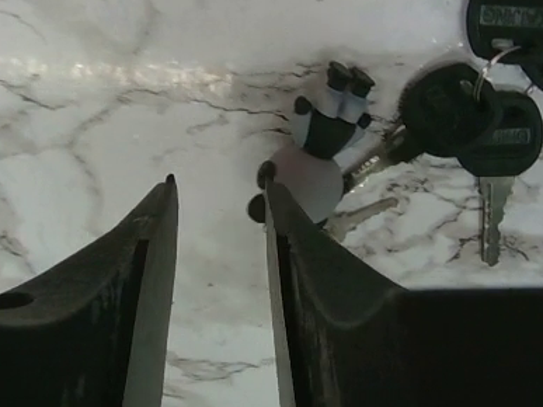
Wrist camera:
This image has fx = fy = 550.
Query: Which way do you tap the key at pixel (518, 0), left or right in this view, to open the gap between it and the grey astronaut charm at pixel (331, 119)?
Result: right
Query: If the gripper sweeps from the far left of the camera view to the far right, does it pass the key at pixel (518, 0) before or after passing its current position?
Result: after
